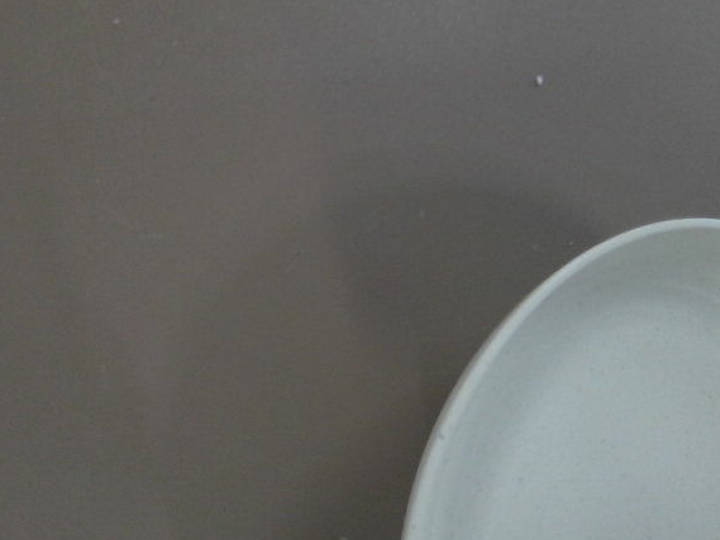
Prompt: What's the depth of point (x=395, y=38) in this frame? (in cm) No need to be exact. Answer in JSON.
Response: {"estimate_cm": 22}

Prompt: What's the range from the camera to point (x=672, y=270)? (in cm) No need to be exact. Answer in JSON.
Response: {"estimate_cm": 20}

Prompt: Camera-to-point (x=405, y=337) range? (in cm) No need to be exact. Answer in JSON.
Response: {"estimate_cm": 21}

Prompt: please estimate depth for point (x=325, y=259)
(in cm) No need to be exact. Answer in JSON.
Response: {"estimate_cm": 21}

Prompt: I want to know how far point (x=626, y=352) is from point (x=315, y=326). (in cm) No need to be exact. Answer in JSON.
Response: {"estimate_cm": 11}

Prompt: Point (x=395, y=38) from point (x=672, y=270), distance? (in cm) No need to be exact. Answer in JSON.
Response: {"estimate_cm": 13}

